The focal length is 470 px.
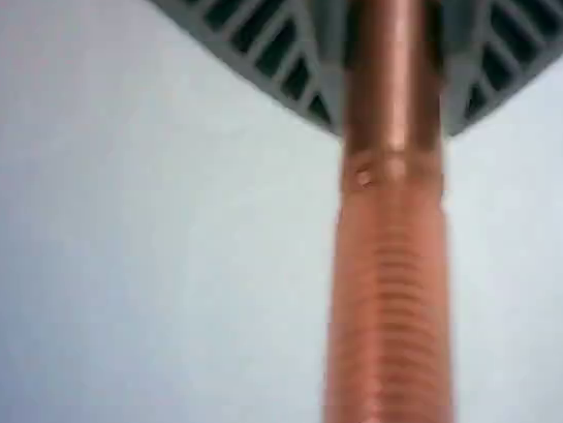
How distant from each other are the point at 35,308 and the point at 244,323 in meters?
0.10

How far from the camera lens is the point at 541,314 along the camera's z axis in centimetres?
22.2

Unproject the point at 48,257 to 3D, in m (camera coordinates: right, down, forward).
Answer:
(-0.101, 0.020, 0.200)

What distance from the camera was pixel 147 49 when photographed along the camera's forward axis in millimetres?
153

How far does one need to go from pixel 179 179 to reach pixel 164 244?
0.03 meters

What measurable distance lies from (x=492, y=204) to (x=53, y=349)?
21.5cm

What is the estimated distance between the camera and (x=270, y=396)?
0.840 ft

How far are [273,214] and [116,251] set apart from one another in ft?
0.23

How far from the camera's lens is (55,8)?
14.5cm

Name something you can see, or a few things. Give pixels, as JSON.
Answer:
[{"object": "copper bolt", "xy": [389, 316]}]

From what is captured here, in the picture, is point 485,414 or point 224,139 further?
point 485,414

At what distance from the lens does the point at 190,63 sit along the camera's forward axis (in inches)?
6.15

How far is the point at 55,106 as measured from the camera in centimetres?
16.3

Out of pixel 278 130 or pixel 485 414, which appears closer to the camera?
pixel 278 130

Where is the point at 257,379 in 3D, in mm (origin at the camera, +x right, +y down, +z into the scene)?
(-13, 89, 248)

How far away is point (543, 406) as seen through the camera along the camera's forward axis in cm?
26.3

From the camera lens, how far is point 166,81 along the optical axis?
0.522 ft
